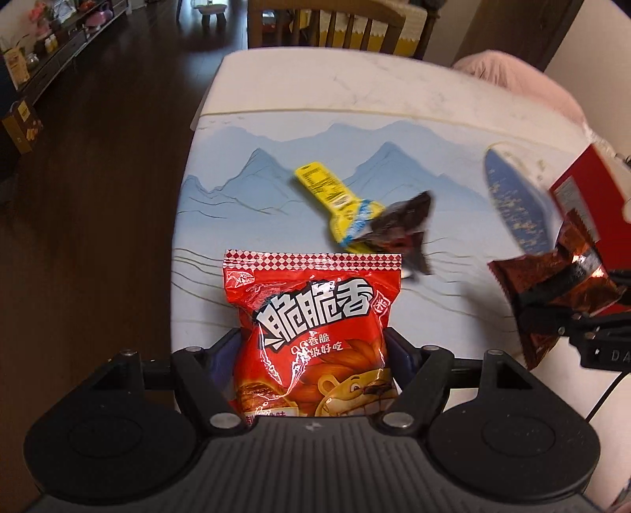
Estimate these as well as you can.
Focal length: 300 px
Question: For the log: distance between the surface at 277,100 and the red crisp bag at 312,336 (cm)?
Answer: The red crisp bag at 312,336 lies at a distance from the surface at 277,100 of about 27.3 centimeters.

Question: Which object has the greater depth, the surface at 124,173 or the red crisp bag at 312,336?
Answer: Between the surface at 124,173 and the red crisp bag at 312,336, the object deeper in the scene is the surface at 124,173.

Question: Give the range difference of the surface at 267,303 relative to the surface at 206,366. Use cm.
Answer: In this image, the surface at 267,303 is behind the surface at 206,366 by roughly 3.7 centimeters.

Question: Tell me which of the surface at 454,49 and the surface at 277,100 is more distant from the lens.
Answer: Comparing the surface at 454,49 with the surface at 277,100, the object at greater depth is the surface at 454,49.

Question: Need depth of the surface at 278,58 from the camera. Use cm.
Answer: The surface at 278,58 has a depth from the camera of 34.3 centimeters.

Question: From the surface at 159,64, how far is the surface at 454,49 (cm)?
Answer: Straight-line distance, the surface at 159,64 to the surface at 454,49: 220.4 centimeters.

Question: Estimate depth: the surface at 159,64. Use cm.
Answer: The camera sees the surface at 159,64 at a depth of 157.8 centimeters.

